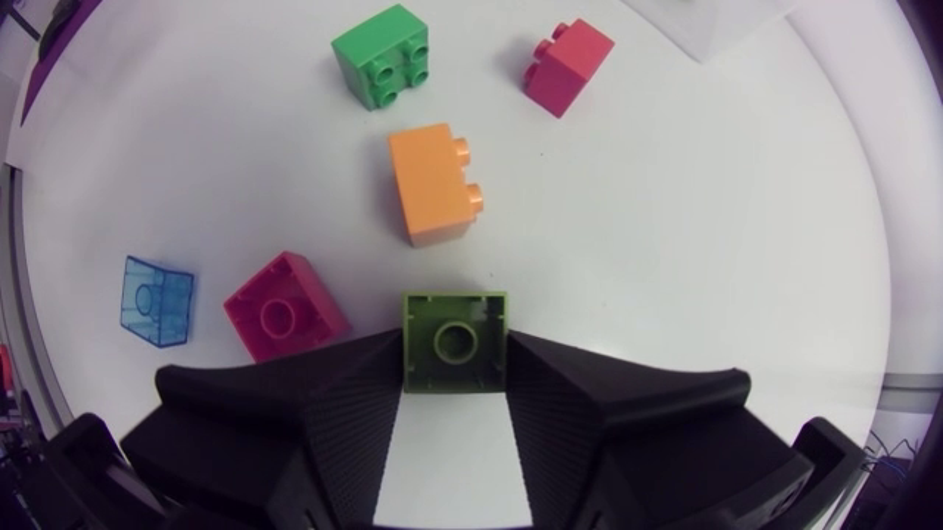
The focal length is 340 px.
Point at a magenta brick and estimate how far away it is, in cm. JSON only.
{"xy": [285, 306], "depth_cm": 10.1}
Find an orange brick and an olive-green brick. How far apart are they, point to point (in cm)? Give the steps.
Orange brick: at (435, 180), depth ≈ 9.5 cm
Olive-green brick: at (456, 342), depth ≈ 9.4 cm
Difference in the image plane ≈ 4.7 cm
Depth difference = 9.5 − 9.4 = 0.1 cm
Distance = √(difference in the image plane² + depth difference²) = √(4.7² + 0.1²) = 4.7 cm
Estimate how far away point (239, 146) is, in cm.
12.3
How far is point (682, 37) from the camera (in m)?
0.15
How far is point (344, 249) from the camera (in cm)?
12.1
